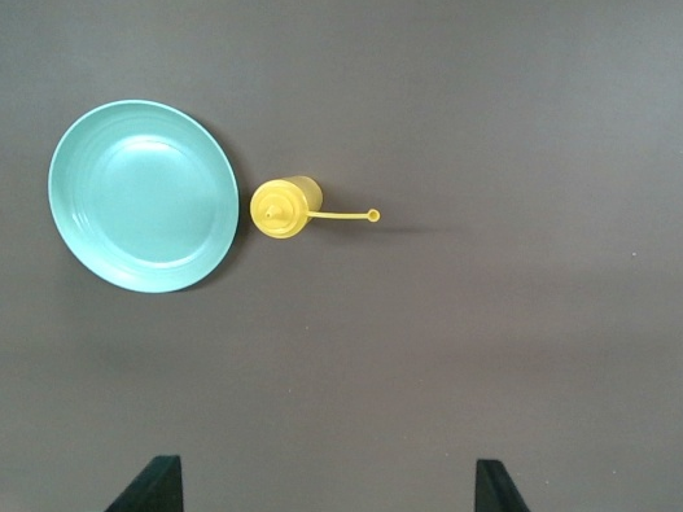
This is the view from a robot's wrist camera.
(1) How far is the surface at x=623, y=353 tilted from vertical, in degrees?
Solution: 90 deg
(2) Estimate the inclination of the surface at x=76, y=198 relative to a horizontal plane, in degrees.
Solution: 29 deg
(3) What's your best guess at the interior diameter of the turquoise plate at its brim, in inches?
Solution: 7.4 inches
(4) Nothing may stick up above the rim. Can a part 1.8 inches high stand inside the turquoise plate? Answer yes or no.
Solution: no
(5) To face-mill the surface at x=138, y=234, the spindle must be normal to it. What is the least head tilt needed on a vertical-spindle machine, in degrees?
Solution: 1 deg
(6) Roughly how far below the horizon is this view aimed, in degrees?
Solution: 79 deg
